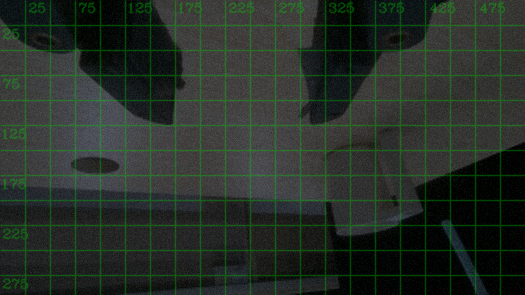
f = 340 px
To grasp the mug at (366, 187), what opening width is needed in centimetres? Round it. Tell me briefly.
It measures about 10 centimetres.
